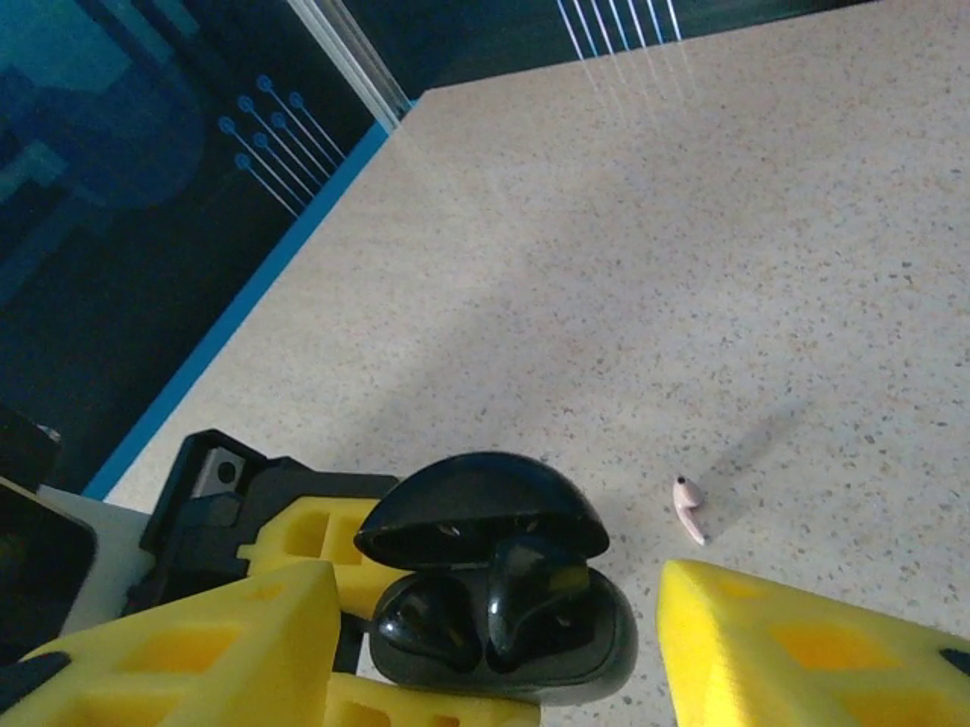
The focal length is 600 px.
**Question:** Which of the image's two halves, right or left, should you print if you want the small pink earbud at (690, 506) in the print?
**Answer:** right

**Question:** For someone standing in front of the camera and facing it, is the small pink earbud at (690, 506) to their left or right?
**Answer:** left

